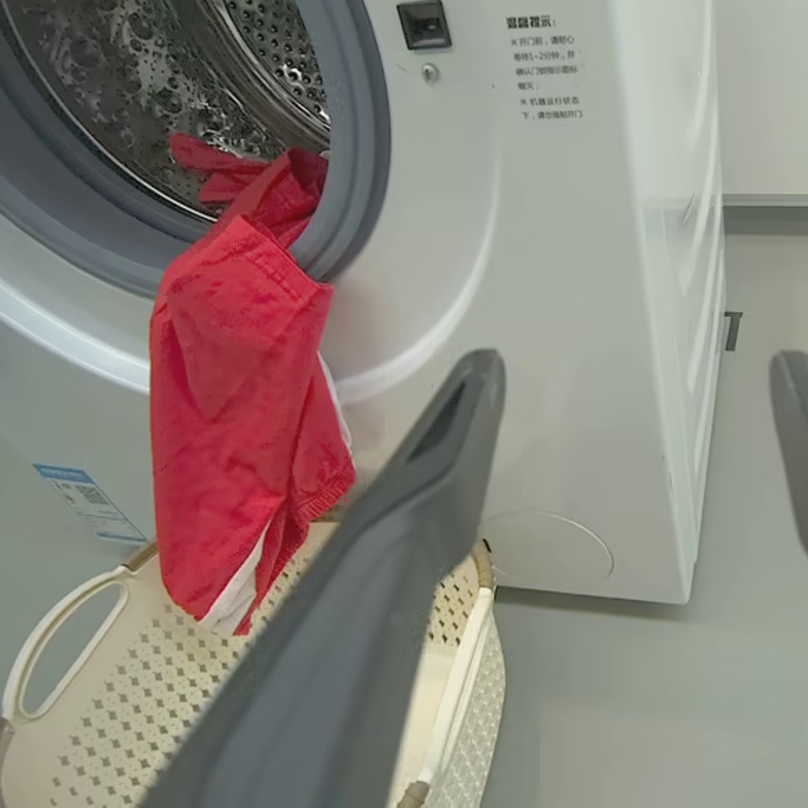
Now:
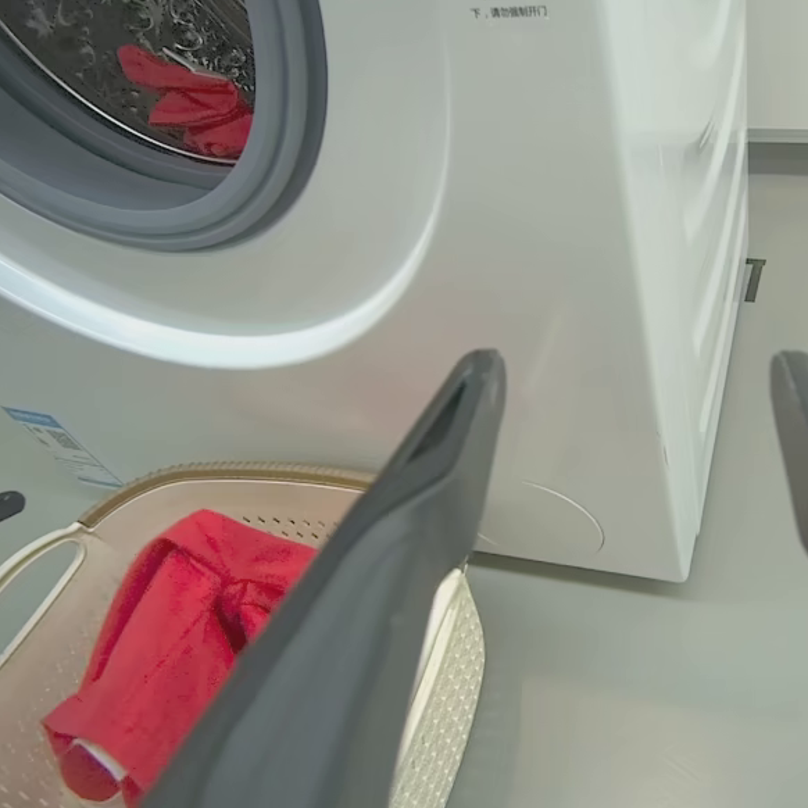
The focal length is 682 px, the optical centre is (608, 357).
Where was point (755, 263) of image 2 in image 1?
[733, 315]
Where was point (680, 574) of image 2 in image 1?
[683, 596]
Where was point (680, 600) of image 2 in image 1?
[683, 623]
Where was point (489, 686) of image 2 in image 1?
[510, 710]
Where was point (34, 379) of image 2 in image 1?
[74, 434]
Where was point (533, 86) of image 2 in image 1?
[569, 171]
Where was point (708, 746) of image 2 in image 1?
[718, 752]
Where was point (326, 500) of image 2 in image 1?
hidden
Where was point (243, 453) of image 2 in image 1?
hidden
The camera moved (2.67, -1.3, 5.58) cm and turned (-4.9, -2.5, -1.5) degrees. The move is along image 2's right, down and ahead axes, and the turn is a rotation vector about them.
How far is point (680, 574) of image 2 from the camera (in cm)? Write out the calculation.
Match in image 1: (683, 596)
Lens distortion: small
With the camera's turn undone = (683, 596) rotated by (4.9, 2.5, 1.5) degrees = (706, 536)
Shift in y = 536 − 574 = -38 px
Pixels from centre = 536 − 357 = 179 px
Depth = (focal length × move down − pixels from centre × move ahead) / shift = (682 × (-1.3) − 179 × 5.58) / (-38) = (-886.6 − 998.82) / (-38) = -1885.42 / (-38) = 49.6 cm
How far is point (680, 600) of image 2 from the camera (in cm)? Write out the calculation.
Match in image 1: (683, 623)
Lens distortion: small
With the camera's turn undone = (683, 623) rotated by (4.9, 2.5, 1.5) degrees = (705, 561)
Shift in y = 561 − 600 = -39 px
Pixels from centre = 561 − 357 = 204 px
Depth = (focal length × move down − pixels from centre × move ahead) / shift = (682 × (-1.3) − 204 × 5.58) / (-39) = (-886.6 − 1138.32) / (-39) = -2024.92 / (-39) = 51.9 cm
